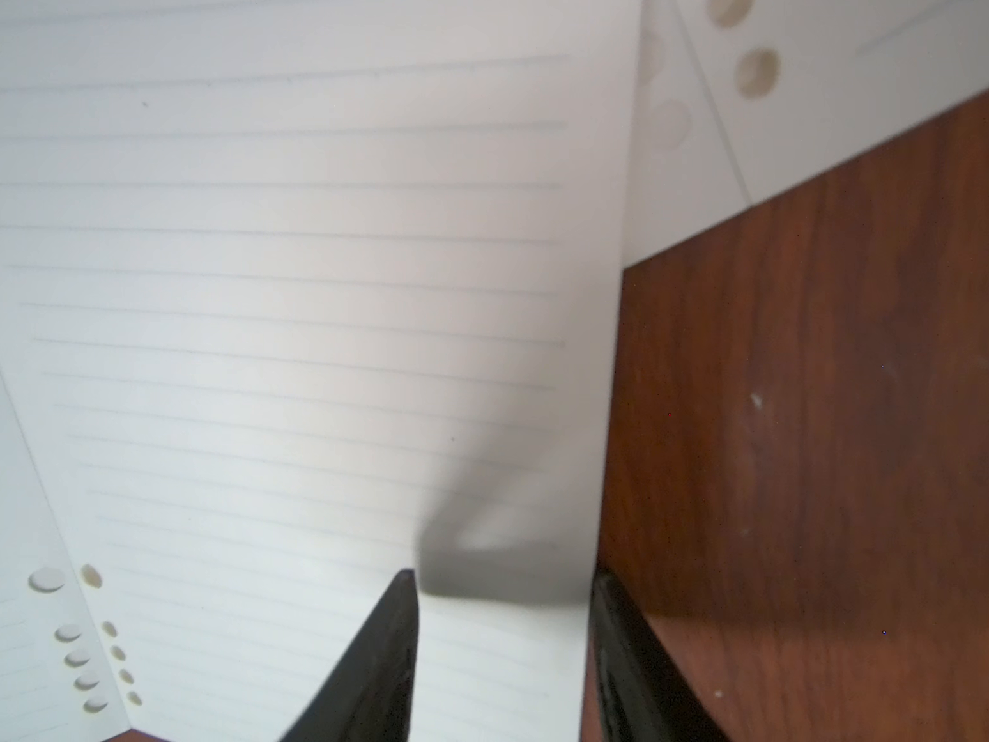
If a scanner moves across this frame left to right, which of the lined page near column 287, row 189 or the notebook near column 790, row 69 gets scanned earlier?
Options: the lined page | the notebook
-> the lined page
Put a dot at the midpoint of the lined page near column 287, row 189 and the notebook near column 790, row 69: is the notebook near column 790, row 69 to the dot's right or left?
Options: right | left
-> right
